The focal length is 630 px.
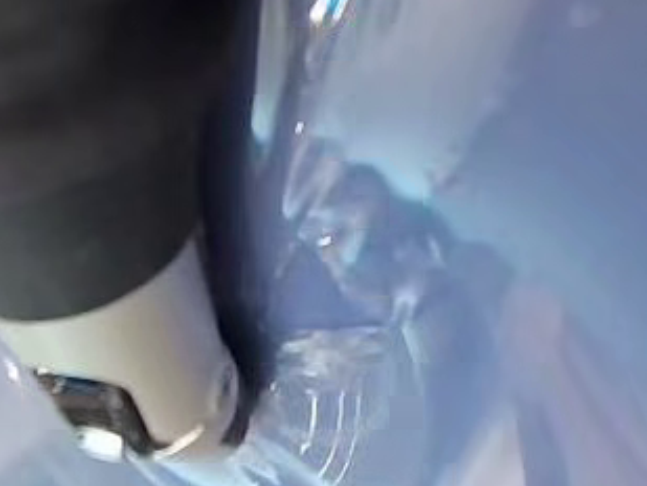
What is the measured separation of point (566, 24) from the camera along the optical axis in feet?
0.359

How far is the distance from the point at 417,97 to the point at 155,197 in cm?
5.9

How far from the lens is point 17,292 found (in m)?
0.126

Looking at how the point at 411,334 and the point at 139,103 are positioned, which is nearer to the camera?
the point at 139,103

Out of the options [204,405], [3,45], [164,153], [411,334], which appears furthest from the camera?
[411,334]

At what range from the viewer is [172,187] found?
0.133 metres

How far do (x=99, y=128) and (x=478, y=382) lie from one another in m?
0.118

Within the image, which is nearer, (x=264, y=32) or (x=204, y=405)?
(x=264, y=32)

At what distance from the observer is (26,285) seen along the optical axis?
0.125m

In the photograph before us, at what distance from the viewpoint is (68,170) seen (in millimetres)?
101

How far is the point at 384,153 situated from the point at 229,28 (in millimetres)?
37

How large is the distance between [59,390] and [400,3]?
0.111m

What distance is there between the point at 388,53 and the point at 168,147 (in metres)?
0.046

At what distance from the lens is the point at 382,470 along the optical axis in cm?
18.0

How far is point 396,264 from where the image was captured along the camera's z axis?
0.150 meters

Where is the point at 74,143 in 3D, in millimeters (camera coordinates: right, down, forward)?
(-39, -16, 95)

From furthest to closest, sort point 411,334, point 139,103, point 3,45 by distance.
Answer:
point 411,334, point 139,103, point 3,45

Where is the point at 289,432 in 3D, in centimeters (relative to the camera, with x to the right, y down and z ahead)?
(-0.9, 4.9, 16.4)

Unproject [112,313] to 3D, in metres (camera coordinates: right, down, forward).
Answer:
(-0.048, 0.016, 0.140)

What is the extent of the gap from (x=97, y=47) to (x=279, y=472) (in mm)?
97

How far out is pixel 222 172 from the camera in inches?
5.15

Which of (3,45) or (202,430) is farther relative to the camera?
(202,430)

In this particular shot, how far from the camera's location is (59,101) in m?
0.087
